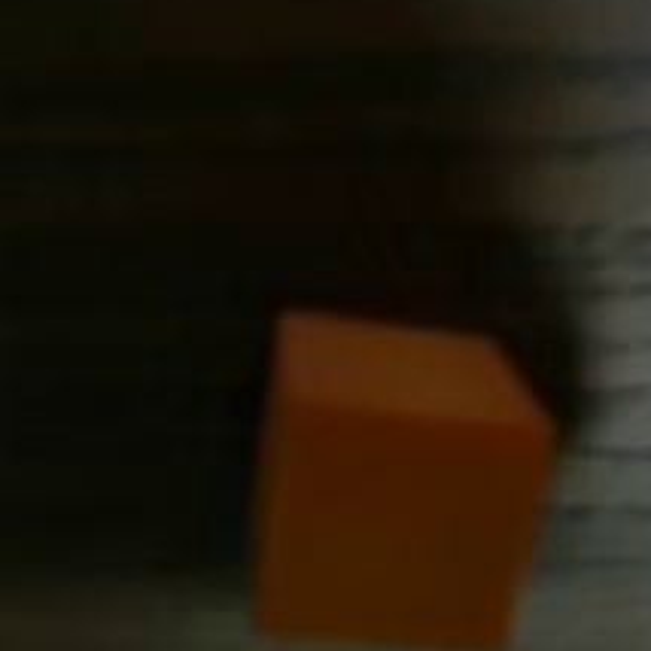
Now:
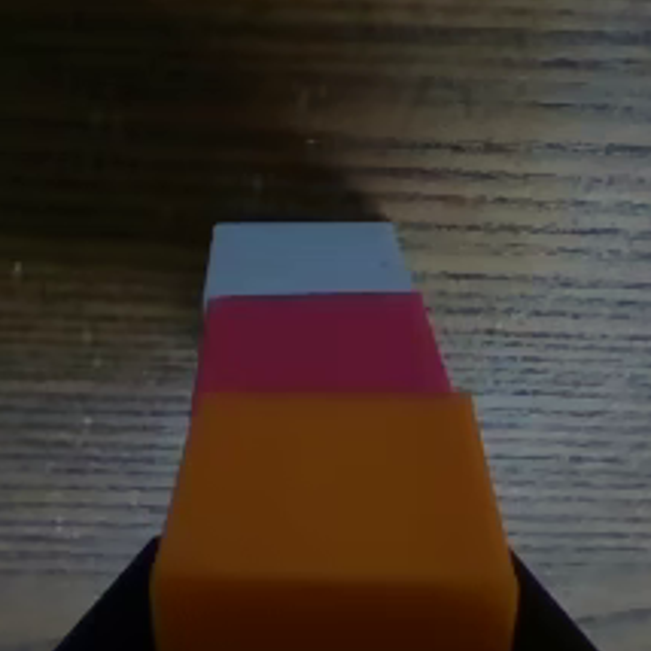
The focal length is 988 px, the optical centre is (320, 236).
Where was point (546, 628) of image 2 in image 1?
on the gripper
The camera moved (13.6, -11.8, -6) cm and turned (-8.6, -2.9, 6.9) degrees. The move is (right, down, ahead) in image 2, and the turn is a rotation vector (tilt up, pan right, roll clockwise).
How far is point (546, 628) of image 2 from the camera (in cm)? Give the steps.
Same point in image 1: it moves with the camera, so can't triangulate
Depth by eye: about 7.7 cm
